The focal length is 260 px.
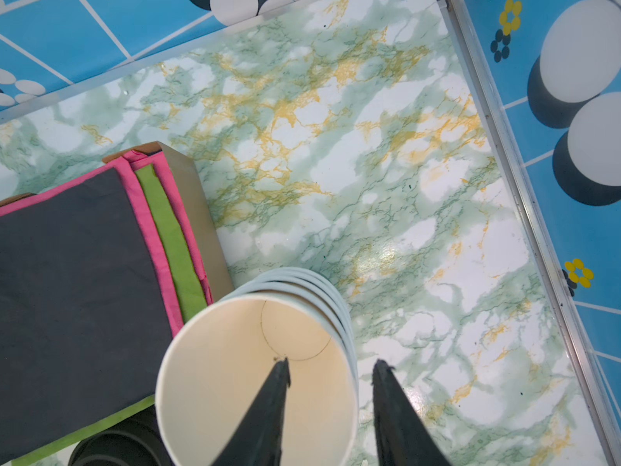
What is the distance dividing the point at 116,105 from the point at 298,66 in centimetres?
21.8

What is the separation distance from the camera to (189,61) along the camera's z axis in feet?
1.022

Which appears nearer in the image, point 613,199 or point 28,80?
point 613,199

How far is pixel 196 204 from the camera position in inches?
11.05

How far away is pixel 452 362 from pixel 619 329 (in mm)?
176

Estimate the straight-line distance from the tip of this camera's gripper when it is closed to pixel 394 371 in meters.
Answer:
0.221

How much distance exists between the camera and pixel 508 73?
293 millimetres

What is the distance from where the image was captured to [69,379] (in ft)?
0.814

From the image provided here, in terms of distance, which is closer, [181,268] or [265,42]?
[181,268]

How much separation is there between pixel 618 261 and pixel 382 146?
25.7 centimetres

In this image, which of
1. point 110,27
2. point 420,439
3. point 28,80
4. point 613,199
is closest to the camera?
point 420,439

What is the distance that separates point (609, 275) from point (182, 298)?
42.9 cm

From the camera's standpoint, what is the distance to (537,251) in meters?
0.303

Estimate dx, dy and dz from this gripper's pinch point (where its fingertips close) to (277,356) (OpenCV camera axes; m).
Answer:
(-0.032, 0.047, 0.122)

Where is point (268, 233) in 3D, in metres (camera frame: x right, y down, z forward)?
(-0.044, 0.000, 0.294)

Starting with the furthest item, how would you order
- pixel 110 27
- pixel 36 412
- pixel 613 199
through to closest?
pixel 110 27, pixel 36 412, pixel 613 199

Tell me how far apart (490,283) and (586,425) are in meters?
0.166

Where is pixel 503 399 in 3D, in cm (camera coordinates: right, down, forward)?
(20.3, 16.4, 26.4)

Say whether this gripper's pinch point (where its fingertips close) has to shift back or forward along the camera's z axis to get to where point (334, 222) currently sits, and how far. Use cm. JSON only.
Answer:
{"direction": "forward", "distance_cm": 19.2}

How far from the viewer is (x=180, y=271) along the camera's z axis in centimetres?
25.9

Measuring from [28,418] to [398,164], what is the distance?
1.330 feet

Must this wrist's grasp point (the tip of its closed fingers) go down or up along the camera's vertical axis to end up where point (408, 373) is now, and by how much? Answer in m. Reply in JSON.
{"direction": "down", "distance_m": 0.093}

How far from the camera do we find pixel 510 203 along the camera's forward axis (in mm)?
268

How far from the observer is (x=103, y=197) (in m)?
0.261

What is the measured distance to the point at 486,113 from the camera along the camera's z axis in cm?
31.9

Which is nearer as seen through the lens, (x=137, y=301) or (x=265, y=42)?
(x=137, y=301)

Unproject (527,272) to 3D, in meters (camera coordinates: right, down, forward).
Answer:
(0.233, 0.040, 0.264)
